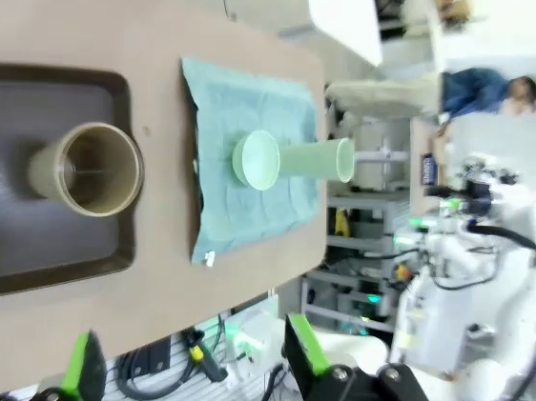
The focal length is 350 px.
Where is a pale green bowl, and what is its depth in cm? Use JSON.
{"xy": [257, 150], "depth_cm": 65.2}
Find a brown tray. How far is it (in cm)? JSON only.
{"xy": [26, 243], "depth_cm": 40.4}
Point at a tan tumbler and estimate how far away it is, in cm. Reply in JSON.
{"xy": [90, 170], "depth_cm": 42.4}
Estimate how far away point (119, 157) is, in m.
0.35
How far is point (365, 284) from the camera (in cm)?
212.5
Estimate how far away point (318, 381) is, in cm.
9.5
